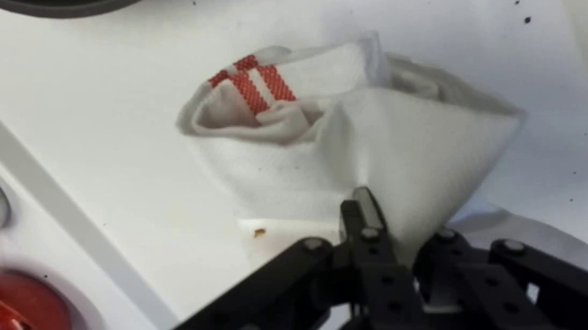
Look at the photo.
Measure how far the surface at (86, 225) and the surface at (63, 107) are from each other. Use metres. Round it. 0.12
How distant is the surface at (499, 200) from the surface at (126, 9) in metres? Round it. 0.28
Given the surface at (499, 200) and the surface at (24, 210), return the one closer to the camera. surface at (499, 200)
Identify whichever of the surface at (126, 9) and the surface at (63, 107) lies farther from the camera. surface at (63, 107)
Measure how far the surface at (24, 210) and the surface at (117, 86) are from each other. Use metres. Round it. 0.21
